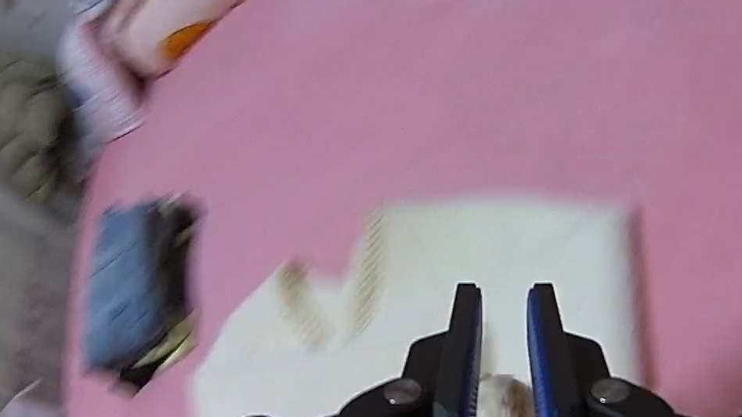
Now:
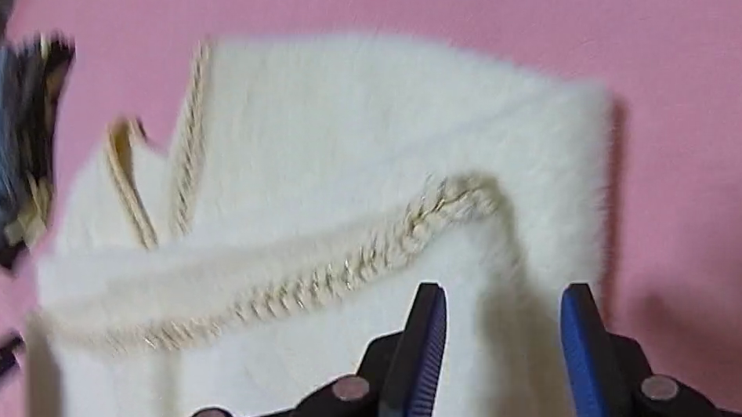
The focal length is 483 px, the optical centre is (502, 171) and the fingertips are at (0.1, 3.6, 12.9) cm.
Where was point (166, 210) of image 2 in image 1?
[340, 324]
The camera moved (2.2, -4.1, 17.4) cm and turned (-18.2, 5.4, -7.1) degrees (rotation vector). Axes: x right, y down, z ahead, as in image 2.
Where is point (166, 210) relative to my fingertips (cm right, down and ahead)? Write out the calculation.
In image 1: (340, 324)
Lens distortion: too large to triangulate
Depth ≈ 26.2 cm
Right of the camera ≈ -22.3 cm
Down from the camera ≈ 2.6 cm
Offset = (right, down, depth) - fingertips = (-22.3, 2.6, 26.2) - (0.1, 3.6, 12.9) = (-22.4, -1.0, 13.3) cm
Between the fingers? no
